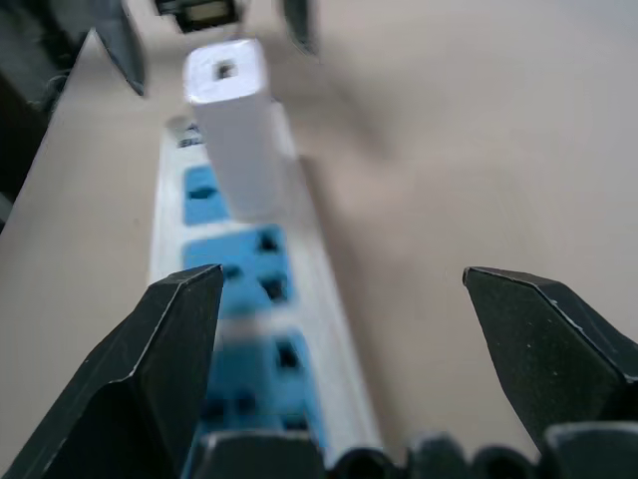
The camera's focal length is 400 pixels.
> I need the width of the white charger at [226, 90]. (in centimetres) Use a full sentence.
Side to side, the width of the white charger at [226, 90] is about 2.1 cm.
> From the image, estimate how long the white charger at [226, 90] really is. (in centimetres) Use a full sentence.
From one end to the other, the white charger at [226, 90] is roughly 5.9 cm.
